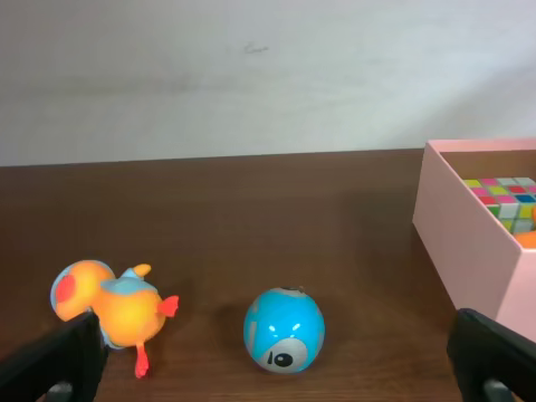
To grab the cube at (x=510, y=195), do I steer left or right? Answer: right
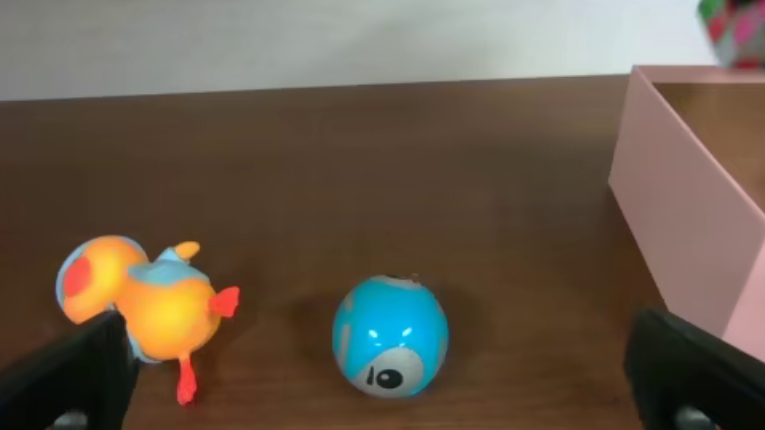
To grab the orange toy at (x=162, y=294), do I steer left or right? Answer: left
